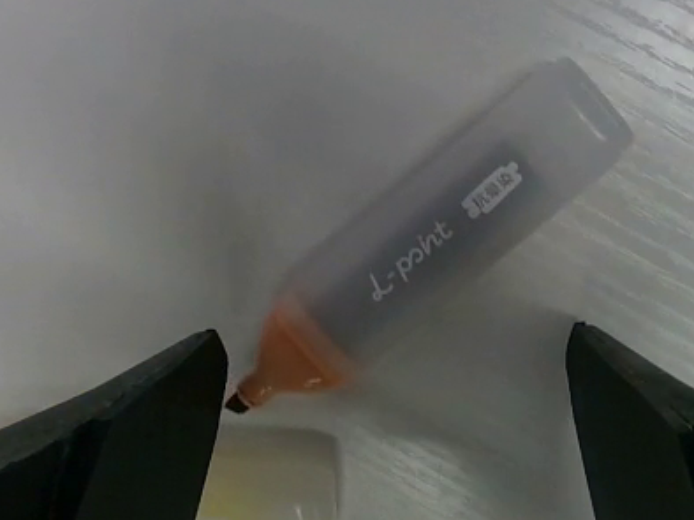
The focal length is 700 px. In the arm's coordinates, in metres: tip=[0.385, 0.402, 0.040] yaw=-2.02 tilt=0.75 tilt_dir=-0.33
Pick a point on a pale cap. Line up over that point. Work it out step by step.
Pale cap: at (270, 489)
Going straight down, the gripper lands at: (397, 339)
Error right in the image ≈ -0.030 m
Error up in the image ≈ -0.034 m
Image right, in the arm's axes = (cos(yaw), sin(yaw)) = (cos(-2.02), sin(-2.02)) = (-0.434, -0.901)
Image up, in the arm's axes = (-sin(yaw), cos(yaw)) = (0.901, -0.434)
Move = error right * image right + error up * image up = -0.030 * (-0.434, -0.901) + (-0.034) * (0.901, -0.434) = (-0.018, 0.042) m
Goal = tip + move = (0.385, 0.402) + (-0.018, 0.042) = (0.367, 0.444) m
Length of the move = sqrt((-0.018)^2 + 0.042^2) = 0.046 m
Lined up before moving (within 0.02 m)? 0.046 >= 0.02, so no
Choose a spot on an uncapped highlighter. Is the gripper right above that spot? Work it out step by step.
Uncapped highlighter: at (442, 222)
Going straight down, the gripper lands at: (397, 339)
Error right in the image ≈ 0.010 m
Error up in the image ≈ 0.026 m
Image right, in the arm's axes = (cos(yaw), sin(yaw)) = (cos(-2.02), sin(-2.02)) = (-0.434, -0.901)
Image up, in the arm's axes = (-sin(yaw), cos(yaw)) = (0.901, -0.434)
Move = error right * image right + error up * image up = 0.010 * (-0.434, -0.901) + 0.026 * (0.901, -0.434) = (0.019, -0.020) m
Goal = tip + move = (0.385, 0.402) + (0.019, -0.020) = (0.404, 0.382) m
Length of the move = sqrt(0.019^2 + (-0.020)^2) = 0.028 m
Lined up (within 0.02 m)? 0.028 >= 0.02, so no
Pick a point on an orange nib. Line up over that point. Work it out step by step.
Orange nib: at (284, 356)
Going straight down, the gripper lands at: (397, 339)
Error right in the image ≈ -0.023 m
Error up in the image ≈ -0.002 m
Image right, in the arm's axes = (cos(yaw), sin(yaw)) = (cos(-2.02), sin(-2.02)) = (-0.434, -0.901)
Image up, in the arm's axes = (-sin(yaw), cos(yaw)) = (0.901, -0.434)
Move = error right * image right + error up * image up = -0.023 * (-0.434, -0.901) + (-0.002) * (0.901, -0.434) = (0.008, 0.022) m
Goal = tip + move = (0.385, 0.402) + (0.008, 0.022) = (0.393, 0.424) m
Length of the move = sqrt(0.008^2 + 0.022^2) = 0.023 m
Lined up before moving (within 0.02 m)? 0.023 >= 0.02, so no
